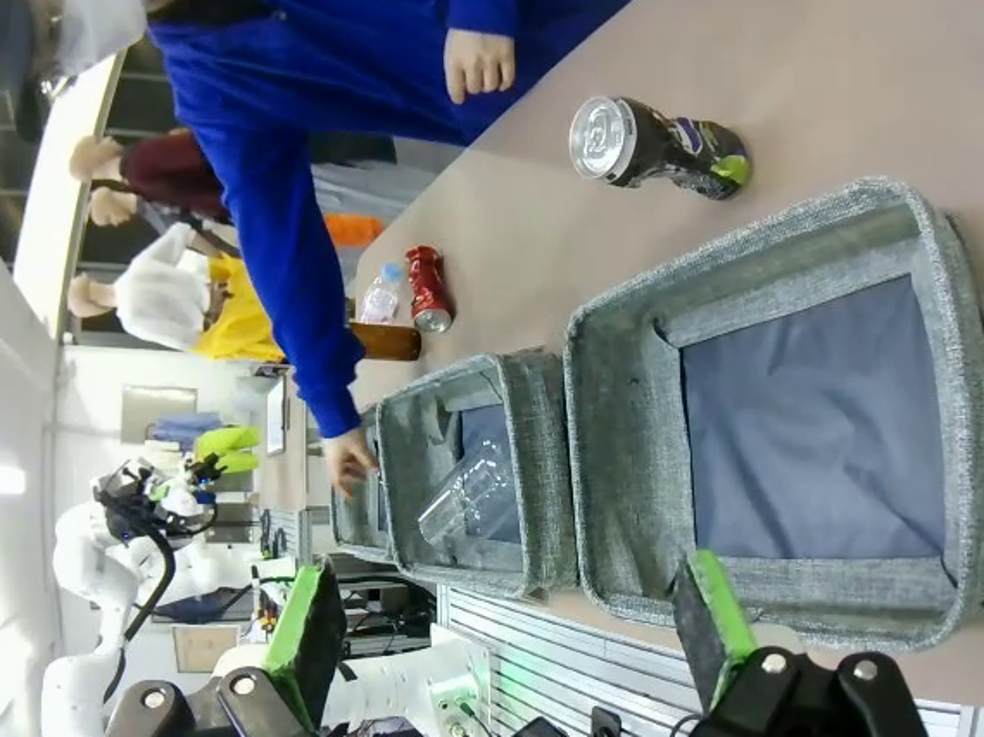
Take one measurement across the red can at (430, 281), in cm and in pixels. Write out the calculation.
Real size ≈ 12.8 cm
Edges: (427, 245), (435, 333)
Apparent size = √((435 − 427)² + (333 − 245)²) = 88 px
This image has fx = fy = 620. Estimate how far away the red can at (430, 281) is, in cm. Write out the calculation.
Distance from the camera = focal length × real size ÷ apparent size = 620 × 12.8 ÷ 88 = 90.2 cm
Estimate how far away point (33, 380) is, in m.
4.036
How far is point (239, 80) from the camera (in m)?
0.607
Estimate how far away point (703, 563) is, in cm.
13.4
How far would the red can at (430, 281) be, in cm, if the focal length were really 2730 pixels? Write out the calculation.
Distance from the camera = focal length × real size ÷ apparent size = 2730 × 12.8 ÷ 88 = 397.1 cm
